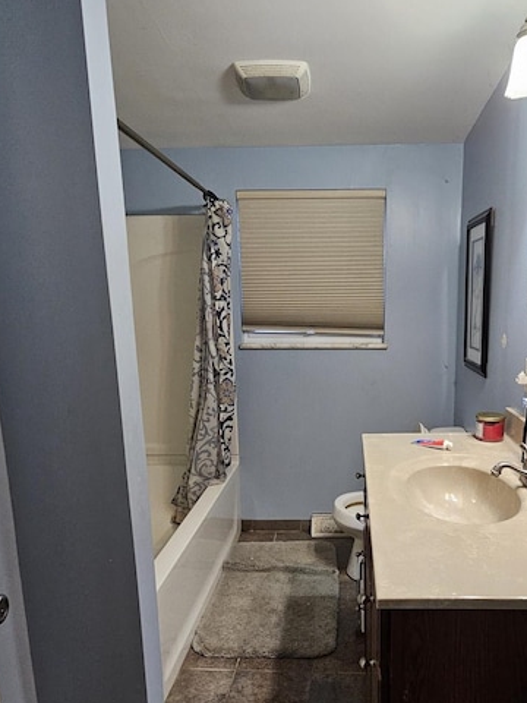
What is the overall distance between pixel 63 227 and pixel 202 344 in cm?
140

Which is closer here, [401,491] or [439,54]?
[401,491]

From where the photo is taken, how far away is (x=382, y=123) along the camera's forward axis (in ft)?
8.13

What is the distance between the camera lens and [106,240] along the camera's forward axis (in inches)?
52.9

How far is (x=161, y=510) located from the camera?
2885 mm

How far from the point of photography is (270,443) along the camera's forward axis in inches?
118

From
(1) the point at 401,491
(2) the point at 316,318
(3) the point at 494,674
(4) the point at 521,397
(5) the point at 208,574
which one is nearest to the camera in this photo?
(3) the point at 494,674

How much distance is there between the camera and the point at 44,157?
134 cm

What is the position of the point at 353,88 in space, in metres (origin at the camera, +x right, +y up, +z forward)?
(0.40, 1.08, 2.12)

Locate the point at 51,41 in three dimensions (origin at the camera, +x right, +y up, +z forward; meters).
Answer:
(-0.49, 0.72, 1.31)

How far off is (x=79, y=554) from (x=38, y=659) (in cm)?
38

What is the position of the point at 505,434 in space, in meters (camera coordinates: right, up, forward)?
(0.95, -0.33, 1.75)

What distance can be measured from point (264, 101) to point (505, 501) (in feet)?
6.28

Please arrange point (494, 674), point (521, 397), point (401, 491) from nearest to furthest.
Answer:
1. point (494, 674)
2. point (401, 491)
3. point (521, 397)

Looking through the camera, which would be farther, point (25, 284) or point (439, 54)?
point (439, 54)

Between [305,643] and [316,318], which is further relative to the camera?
[316,318]

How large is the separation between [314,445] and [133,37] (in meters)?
2.13

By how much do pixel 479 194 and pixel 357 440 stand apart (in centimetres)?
151

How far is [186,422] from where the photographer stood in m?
3.04

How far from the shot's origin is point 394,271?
281cm

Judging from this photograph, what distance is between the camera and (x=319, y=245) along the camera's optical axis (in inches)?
113

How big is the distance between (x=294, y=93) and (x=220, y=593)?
2.30 metres

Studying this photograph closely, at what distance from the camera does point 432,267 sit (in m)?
2.76
